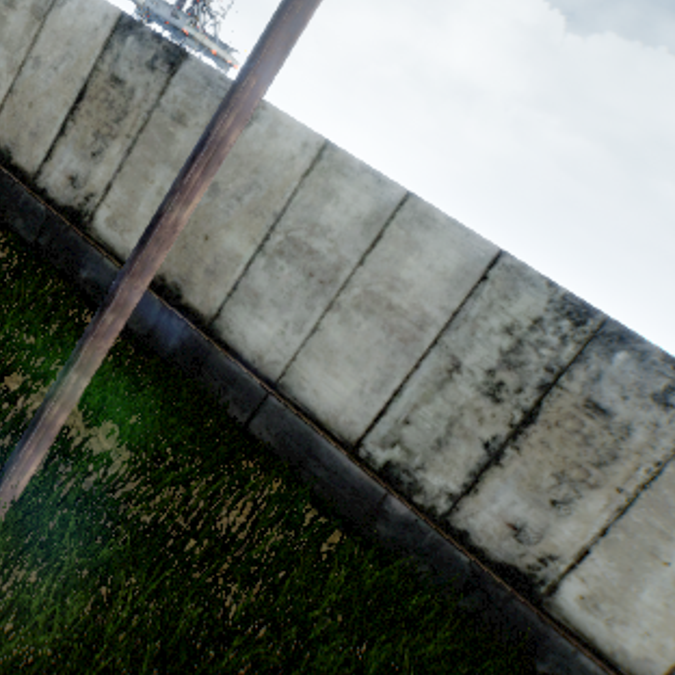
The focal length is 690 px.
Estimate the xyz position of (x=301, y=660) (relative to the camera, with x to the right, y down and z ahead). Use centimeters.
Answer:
(-35, 266, 605)

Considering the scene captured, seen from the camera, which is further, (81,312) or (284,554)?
(81,312)

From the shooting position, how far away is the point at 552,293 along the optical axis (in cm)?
797

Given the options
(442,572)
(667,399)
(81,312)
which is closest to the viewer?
(667,399)

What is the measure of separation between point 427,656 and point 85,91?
323 inches

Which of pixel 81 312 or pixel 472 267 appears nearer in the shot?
pixel 472 267

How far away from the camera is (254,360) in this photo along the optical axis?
8.93m

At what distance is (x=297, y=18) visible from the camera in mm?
4026

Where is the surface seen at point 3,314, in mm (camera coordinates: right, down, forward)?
(-3844, -252, 7421)

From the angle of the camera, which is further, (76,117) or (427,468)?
(76,117)

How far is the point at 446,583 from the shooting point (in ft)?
27.6

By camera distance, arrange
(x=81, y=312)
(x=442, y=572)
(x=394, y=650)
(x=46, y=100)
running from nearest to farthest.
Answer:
1. (x=394, y=650)
2. (x=442, y=572)
3. (x=81, y=312)
4. (x=46, y=100)

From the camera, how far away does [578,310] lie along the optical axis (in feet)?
26.0

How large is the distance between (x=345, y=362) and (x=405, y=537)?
6.93 feet

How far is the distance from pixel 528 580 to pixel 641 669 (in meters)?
1.24

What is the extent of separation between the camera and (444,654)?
750 cm

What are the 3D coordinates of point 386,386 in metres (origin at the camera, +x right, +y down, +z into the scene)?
(0.51, 0.54, 8.50)

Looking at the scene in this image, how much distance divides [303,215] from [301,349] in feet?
5.50

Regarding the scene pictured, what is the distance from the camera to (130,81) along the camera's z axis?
915 cm

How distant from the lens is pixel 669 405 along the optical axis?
306 inches

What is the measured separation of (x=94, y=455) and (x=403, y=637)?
3336mm

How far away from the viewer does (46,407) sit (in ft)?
15.3

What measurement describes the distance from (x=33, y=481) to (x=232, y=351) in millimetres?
4020
